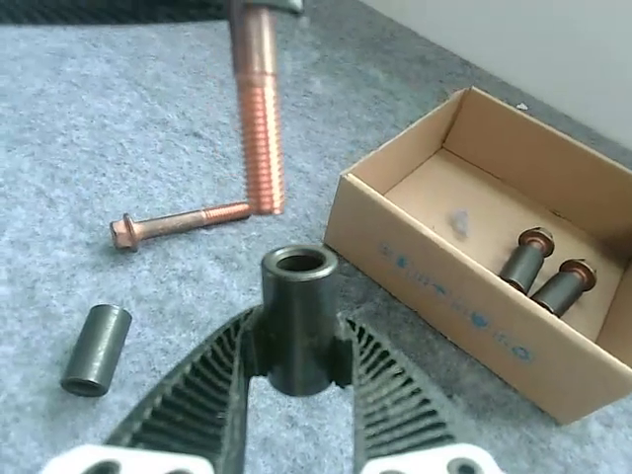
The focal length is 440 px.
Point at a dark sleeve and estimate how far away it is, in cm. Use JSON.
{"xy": [298, 306], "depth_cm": 10.0}
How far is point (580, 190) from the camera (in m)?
0.293
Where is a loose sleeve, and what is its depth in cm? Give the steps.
Position in the image: (96, 349)
Endpoints: (76, 343), (117, 358)
Size in the image = sqrt((117 - 76)^2 + (358 - 343)^2) = 44 px
True size: about 1.8 cm
Distance from the camera = focal length * true size / size in the image = 440 * 1.8 / 44 = 18.0 cm
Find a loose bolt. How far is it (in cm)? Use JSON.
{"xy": [177, 225], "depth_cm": 23.7}
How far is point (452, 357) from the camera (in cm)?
22.3
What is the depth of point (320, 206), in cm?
27.8
